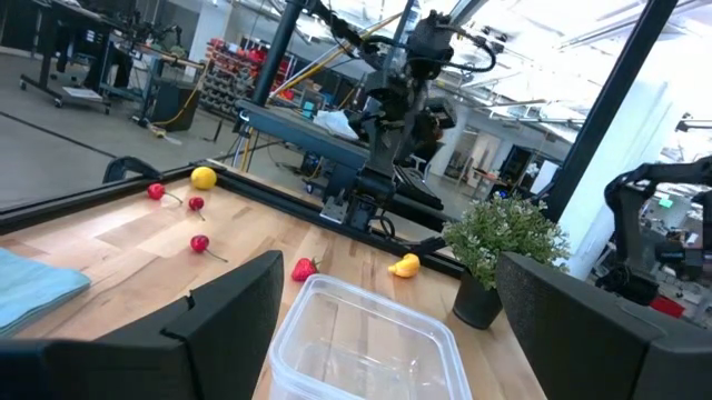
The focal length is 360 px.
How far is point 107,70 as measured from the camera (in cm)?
352.4

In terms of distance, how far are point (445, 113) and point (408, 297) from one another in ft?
1.000

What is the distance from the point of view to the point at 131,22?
3.546m

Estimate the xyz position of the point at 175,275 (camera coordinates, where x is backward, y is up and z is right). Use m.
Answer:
(-0.421, -0.084, -0.216)

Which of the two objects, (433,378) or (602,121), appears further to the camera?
(602,121)

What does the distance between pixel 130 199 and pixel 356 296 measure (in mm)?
400

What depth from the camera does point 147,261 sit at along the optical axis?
1.388ft

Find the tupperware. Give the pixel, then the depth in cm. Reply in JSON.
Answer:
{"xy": [367, 345], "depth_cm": 40.6}

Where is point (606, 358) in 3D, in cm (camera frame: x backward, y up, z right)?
(-6.6, -2.9, 4.6)

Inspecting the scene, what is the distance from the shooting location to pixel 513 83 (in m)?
4.387

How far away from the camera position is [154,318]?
0.064 metres

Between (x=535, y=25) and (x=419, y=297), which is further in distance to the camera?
(x=535, y=25)

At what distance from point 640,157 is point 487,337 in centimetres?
341.9

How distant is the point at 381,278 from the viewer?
2.059 feet

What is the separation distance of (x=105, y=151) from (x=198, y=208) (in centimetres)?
257.9

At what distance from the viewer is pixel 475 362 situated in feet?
1.581

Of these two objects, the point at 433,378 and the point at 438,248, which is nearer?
the point at 433,378

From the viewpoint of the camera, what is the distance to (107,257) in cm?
40.2
